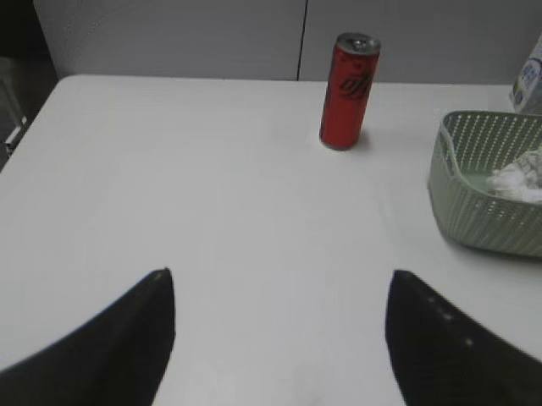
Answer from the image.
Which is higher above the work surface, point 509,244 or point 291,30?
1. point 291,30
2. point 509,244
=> 1
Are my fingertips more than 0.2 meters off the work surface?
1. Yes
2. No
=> 1
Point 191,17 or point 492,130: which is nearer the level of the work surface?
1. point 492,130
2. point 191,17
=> 1
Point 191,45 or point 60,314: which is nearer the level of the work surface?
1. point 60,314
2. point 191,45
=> 1
